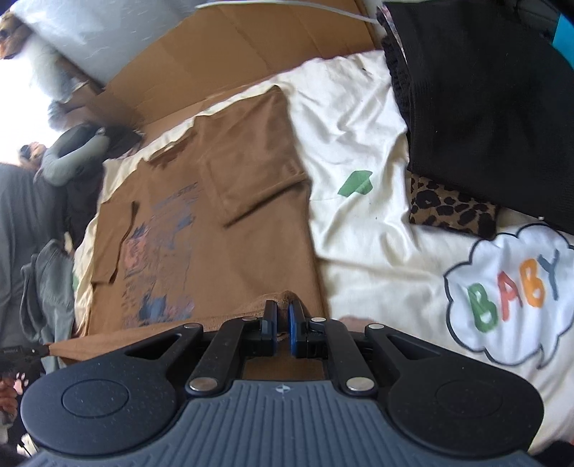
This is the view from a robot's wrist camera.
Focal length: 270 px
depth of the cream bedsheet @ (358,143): 31 centimetres
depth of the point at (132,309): 40 centimetres
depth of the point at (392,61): 24 centimetres
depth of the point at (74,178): 61 centimetres
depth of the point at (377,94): 32 centimetres
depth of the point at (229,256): 33 centimetres
